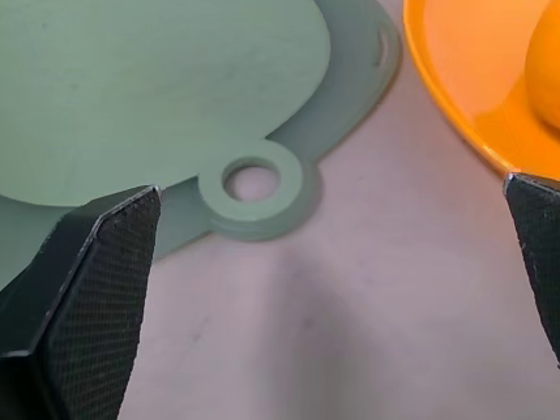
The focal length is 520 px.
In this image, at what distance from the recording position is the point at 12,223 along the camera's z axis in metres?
0.159

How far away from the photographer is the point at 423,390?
0.436 feet

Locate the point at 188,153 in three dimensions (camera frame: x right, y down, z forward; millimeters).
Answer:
(-31, -19, 173)

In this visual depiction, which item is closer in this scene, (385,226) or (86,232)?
(86,232)

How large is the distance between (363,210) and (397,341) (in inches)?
1.64

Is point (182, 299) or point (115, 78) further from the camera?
point (115, 78)

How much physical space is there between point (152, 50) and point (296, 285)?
0.115m

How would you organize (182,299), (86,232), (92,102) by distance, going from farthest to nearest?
1. (92,102)
2. (182,299)
3. (86,232)

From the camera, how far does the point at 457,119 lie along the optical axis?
0.540 feet

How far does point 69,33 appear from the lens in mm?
208

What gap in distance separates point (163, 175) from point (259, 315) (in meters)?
0.056

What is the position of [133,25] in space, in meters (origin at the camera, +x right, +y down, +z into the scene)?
(-0.062, -0.078, 0.211)

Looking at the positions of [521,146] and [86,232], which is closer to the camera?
[86,232]

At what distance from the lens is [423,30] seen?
0.194 m

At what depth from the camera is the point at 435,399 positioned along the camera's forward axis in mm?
131

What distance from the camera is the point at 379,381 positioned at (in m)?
0.135

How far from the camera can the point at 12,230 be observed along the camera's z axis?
157mm

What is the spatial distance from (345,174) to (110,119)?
0.281ft

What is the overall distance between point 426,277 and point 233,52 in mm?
114

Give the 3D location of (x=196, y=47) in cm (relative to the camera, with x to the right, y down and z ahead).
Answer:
(-3.4, -6.6, 20.4)

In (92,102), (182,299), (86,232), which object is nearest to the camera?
(86,232)

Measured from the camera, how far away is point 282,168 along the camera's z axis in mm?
167
